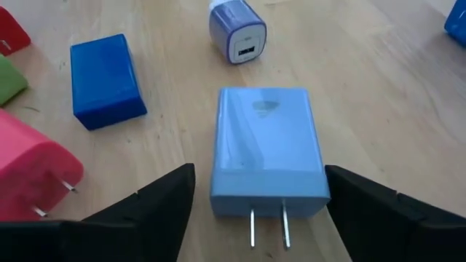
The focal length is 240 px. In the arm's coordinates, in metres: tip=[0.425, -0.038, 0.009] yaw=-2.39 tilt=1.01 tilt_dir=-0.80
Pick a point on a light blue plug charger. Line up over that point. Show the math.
Light blue plug charger: pixel (266, 146)
Going straight down, the gripper lands at: (257, 171)
Offset right in the image ≈ 0.003 m
Offset up in the image ≈ 0.002 m
Image right, in the arm's axes = (cos(yaw), sin(yaw)) = (cos(-2.39), sin(-2.39)) = (-0.731, -0.683)
Image up, in the arm's axes = (-sin(yaw), cos(yaw)) = (0.683, -0.731)
Move = offset right * image right + offset up * image up = 0.003 * (-0.731, -0.683) + 0.002 * (0.683, -0.731) = (-0.001, -0.004) m
Target = tip + move = (0.425, -0.038) + (-0.001, -0.004) = (0.424, -0.042) m
Length of the move = sqrt((-0.001)^2 + (-0.004)^2) = 0.004 m
Lined up already (within 0.02 m)? 0.004 < 0.02, so yes
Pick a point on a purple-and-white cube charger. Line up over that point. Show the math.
Purple-and-white cube charger: pixel (237, 30)
Going straight down, the gripper lands at: (257, 171)
Offset right in the image ≈ -0.008 m
Offset up in the image ≈ 0.082 m
Image right, in the arm's axes = (cos(yaw), sin(yaw)) = (cos(-2.39), sin(-2.39)) = (-0.731, -0.683)
Image up, in the arm's axes = (-sin(yaw), cos(yaw)) = (0.683, -0.731)
Move = offset right * image right + offset up * image up = -0.008 * (-0.731, -0.683) + 0.082 * (0.683, -0.731) = (0.062, -0.054) m
Target = tip + move = (0.425, -0.038) + (0.062, -0.054) = (0.487, -0.092) m
Length of the move = sqrt(0.062^2 + (-0.054)^2) = 0.082 m
Lined up already (within 0.02 m)? 0.082 >= 0.02, so no
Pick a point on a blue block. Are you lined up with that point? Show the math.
Blue block: pixel (105, 81)
Going straight down, the gripper lands at: (257, 171)
Offset right in the image ≈ -0.082 m
Offset up in the image ≈ 0.050 m
Image right, in the arm's axes = (cos(yaw), sin(yaw)) = (cos(-2.39), sin(-2.39)) = (-0.731, -0.683)
Image up, in the arm's axes = (-sin(yaw), cos(yaw)) = (0.683, -0.731)
Move = offset right * image right + offset up * image up = -0.082 * (-0.731, -0.683) + 0.050 * (0.683, -0.731) = (0.094, 0.019) m
Target = tip + move = (0.425, -0.038) + (0.094, 0.019) = (0.519, -0.019) m
Length of the move = sqrt(0.094^2 + 0.019^2) = 0.096 m
Lined up (within 0.02 m)? 0.096 >= 0.02, so no
